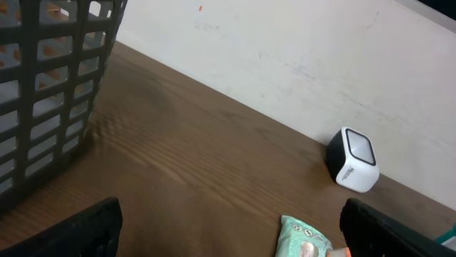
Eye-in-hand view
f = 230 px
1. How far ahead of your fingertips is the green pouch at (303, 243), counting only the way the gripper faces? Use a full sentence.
Only counting the approach direction, the green pouch at (303, 243) is forward of the fingertip plane by 12.3 centimeters.
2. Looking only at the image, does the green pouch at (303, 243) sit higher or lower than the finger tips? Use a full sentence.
The green pouch at (303, 243) is lower in the image.
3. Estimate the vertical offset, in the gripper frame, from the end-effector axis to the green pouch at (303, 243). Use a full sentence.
In the tool frame, the up-or-down offset from the tool line to the green pouch at (303, 243) is 17.9 centimeters down.
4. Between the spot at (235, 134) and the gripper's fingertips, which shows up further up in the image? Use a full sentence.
The spot at (235, 134) is further up in the image.
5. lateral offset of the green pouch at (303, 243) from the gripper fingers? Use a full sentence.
For the fingers to line up with the green pouch at (303, 243), the hand should shift 9.1 centimeters to the right.
